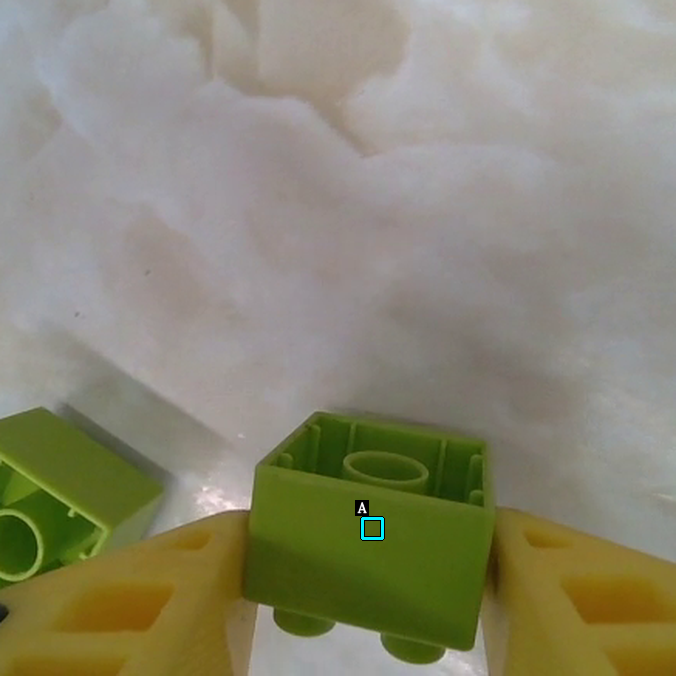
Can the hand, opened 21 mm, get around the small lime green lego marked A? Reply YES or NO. NO.
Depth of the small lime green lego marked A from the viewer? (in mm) Roughly 80 mm from the viewpoint.
